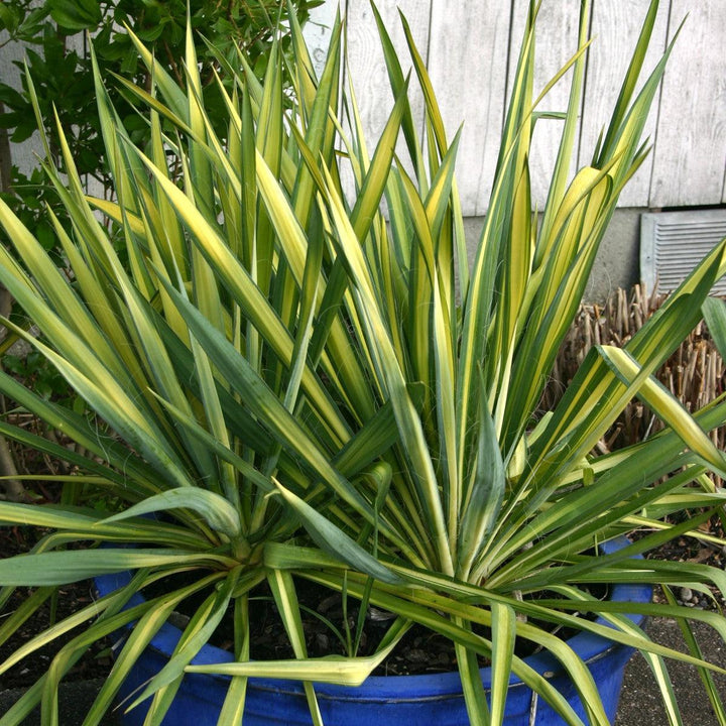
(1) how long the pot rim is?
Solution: Approximately 0.49 m
